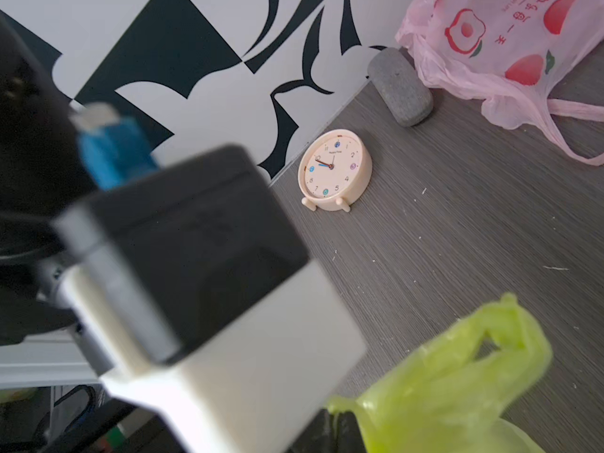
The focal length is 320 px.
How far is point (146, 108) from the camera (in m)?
0.490
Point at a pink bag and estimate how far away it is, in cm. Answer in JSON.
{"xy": [502, 22], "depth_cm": 44.9}
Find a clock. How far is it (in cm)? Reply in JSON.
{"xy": [335, 164], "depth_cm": 51.5}
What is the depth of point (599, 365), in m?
0.306
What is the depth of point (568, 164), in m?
0.373
